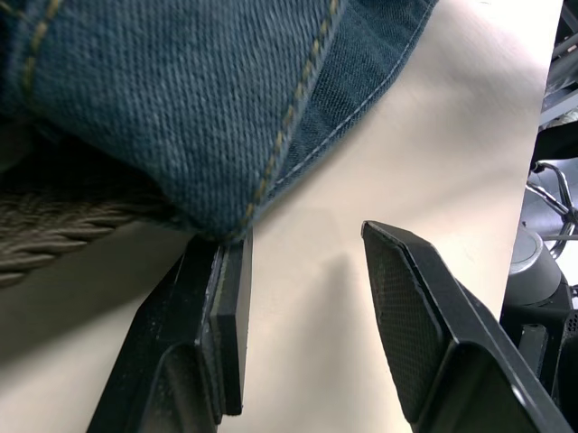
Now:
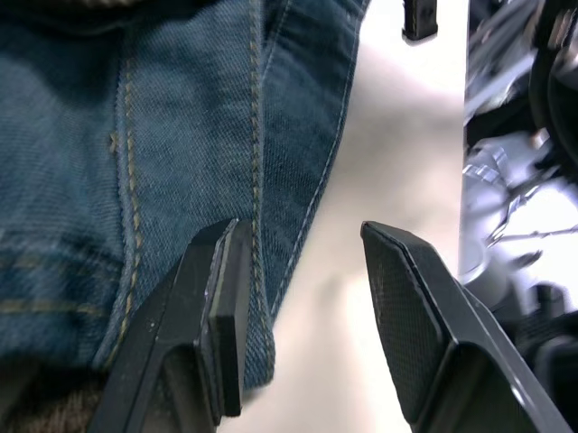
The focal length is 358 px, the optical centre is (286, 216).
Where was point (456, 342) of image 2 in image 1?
on the gripper
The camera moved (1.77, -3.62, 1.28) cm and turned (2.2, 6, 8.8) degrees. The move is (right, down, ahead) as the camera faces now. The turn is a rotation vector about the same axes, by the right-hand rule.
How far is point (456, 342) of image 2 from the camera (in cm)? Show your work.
Match in image 1: it moves with the camera, so can't triangulate
Depth by eye: about 5.6 cm
